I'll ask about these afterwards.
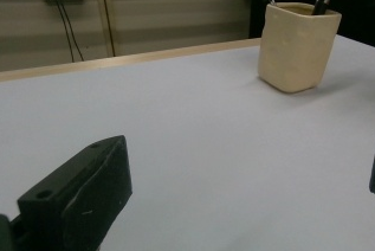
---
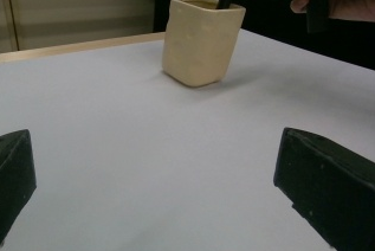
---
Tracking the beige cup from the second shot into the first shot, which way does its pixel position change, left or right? right
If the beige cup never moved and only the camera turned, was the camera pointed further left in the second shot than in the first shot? no
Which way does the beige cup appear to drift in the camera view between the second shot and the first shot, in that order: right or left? right
